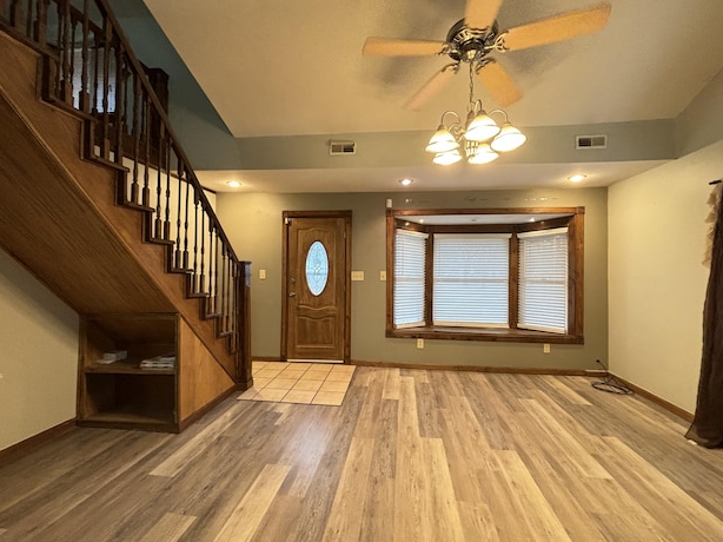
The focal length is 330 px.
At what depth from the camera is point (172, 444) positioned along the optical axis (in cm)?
242

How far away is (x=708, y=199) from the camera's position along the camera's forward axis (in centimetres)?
260

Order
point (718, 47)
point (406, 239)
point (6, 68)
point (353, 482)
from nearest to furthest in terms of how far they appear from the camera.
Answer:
point (6, 68) → point (353, 482) → point (718, 47) → point (406, 239)

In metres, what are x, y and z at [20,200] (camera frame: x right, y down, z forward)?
(-1.84, -0.38, 1.79)

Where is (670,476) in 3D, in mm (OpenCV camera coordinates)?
(1957, 1299, 2046)

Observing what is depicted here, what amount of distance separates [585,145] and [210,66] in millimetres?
3489

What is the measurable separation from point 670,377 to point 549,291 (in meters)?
1.60

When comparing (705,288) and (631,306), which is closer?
(705,288)

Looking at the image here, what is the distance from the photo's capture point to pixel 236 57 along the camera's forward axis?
266cm

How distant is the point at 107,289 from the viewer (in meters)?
2.42

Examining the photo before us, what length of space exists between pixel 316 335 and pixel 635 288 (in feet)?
12.5

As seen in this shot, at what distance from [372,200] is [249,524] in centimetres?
363

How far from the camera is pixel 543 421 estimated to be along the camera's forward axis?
2.82 metres

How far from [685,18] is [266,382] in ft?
15.5

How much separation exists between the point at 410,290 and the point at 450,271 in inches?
29.6

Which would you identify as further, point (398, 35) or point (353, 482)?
point (398, 35)

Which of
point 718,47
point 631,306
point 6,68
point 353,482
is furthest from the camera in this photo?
point 631,306

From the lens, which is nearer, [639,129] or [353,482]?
[353,482]

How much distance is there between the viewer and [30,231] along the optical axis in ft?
6.50

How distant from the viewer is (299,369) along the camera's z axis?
423 centimetres

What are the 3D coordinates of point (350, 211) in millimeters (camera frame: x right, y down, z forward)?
(-149, -809, 4447)

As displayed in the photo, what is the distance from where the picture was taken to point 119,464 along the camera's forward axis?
217 centimetres

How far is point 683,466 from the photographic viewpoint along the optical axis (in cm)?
217
